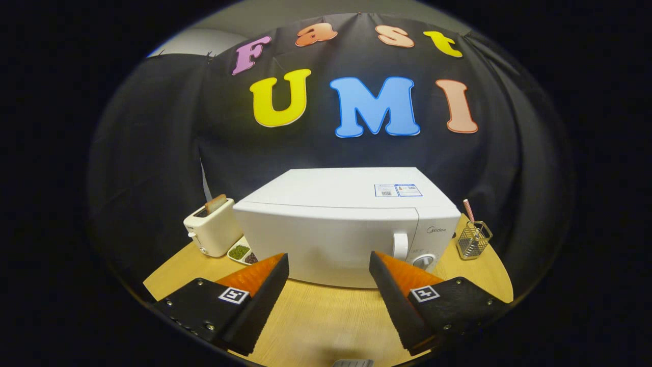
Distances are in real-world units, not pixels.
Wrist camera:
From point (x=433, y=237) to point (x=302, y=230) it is 20.6 cm.
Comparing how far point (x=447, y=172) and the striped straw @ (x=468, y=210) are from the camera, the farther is point (x=447, y=172).
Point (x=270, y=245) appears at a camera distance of 28.8 cm.
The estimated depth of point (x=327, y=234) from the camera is 24.5 cm.
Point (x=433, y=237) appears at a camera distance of 21.0 cm.
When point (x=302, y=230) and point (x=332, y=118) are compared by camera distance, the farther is point (x=332, y=118).
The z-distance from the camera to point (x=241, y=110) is 66.4 cm.
